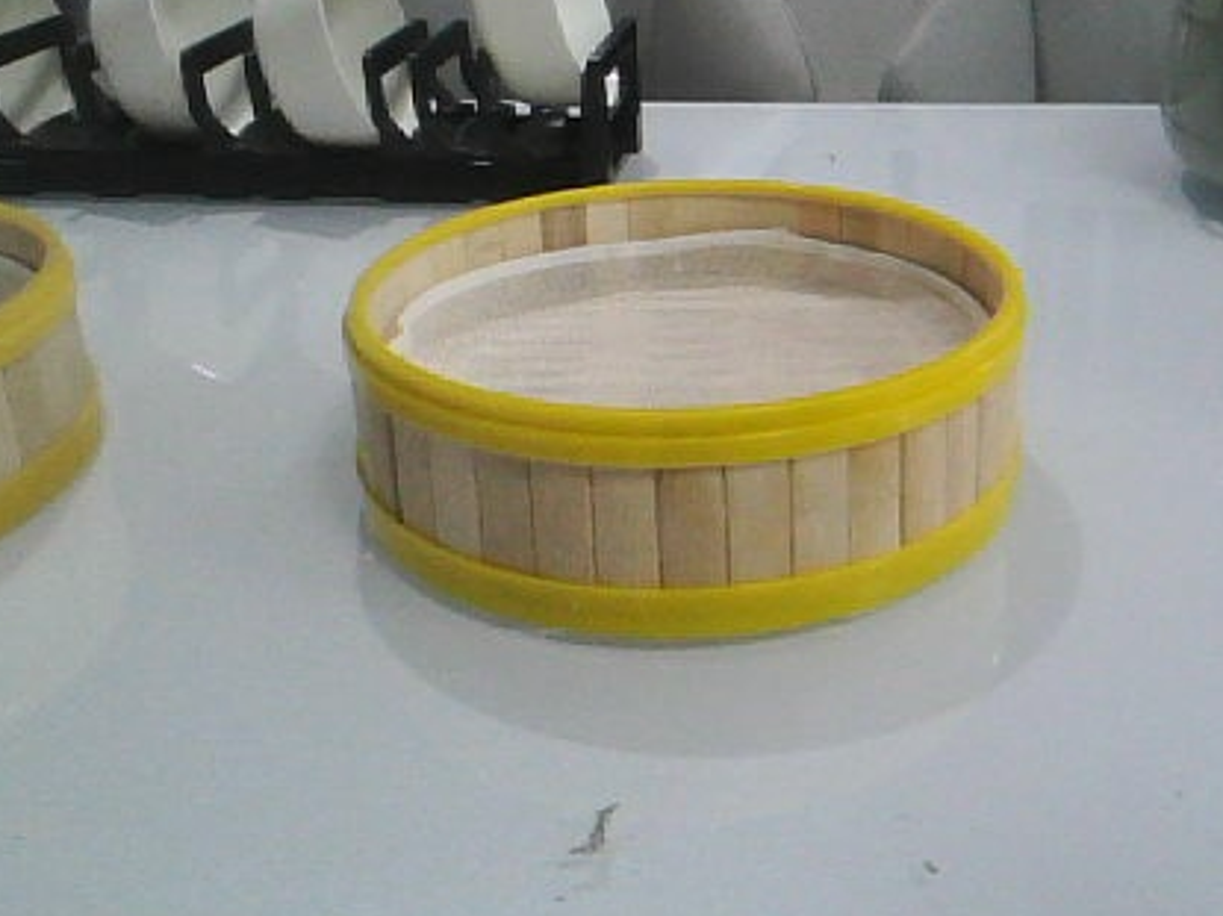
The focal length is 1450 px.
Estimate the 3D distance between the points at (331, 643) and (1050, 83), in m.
0.806
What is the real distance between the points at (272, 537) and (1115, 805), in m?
0.272
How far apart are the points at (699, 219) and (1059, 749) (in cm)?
28.4
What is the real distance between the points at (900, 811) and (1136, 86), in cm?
84.3
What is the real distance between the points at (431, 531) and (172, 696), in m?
0.080
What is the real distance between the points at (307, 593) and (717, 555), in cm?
13.1
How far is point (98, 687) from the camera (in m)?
0.389
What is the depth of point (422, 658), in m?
0.401
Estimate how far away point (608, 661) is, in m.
0.400
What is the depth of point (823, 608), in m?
0.406
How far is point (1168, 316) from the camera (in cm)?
62.6
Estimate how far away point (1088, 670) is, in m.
0.394
